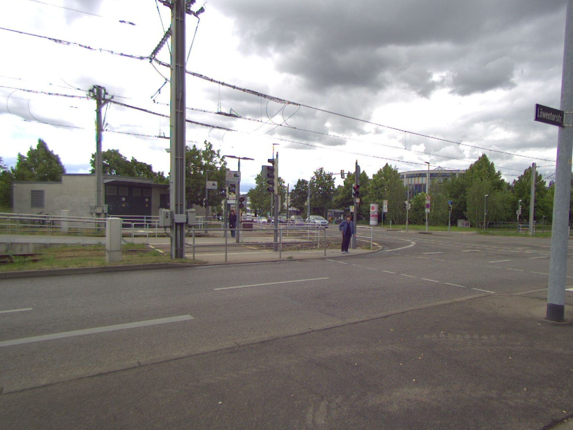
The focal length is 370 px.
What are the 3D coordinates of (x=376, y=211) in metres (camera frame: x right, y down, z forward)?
(17.59, -0.70, 71.68)

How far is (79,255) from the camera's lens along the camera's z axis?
11.5m

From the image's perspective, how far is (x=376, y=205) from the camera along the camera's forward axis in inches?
2572

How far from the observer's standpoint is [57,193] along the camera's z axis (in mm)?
28006

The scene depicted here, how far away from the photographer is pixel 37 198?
94.3ft

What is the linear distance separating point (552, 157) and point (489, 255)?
10709 millimetres

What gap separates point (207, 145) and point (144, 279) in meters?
26.9

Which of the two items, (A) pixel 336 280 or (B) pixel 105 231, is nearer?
(A) pixel 336 280

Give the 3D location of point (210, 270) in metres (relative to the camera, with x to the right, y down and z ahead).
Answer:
(-1.92, 1.36, 9.35)

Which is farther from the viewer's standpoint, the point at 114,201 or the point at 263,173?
the point at 114,201

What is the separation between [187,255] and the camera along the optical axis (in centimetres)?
1221

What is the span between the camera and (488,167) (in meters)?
65.2

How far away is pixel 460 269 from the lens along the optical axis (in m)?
10.1

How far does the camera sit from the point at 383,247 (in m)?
16.9

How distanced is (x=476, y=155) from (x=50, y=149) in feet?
218

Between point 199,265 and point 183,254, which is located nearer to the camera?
point 199,265

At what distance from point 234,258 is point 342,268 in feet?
11.3

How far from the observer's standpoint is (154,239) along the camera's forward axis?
1679cm

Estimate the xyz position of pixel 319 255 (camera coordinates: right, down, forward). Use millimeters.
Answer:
(1159, 1371, 12852)

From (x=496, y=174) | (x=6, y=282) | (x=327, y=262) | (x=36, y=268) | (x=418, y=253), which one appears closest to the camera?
(x=6, y=282)

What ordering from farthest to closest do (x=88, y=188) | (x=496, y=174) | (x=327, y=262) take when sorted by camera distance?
(x=496, y=174), (x=88, y=188), (x=327, y=262)

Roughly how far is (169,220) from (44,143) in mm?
39946

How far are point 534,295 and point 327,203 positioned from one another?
7039cm
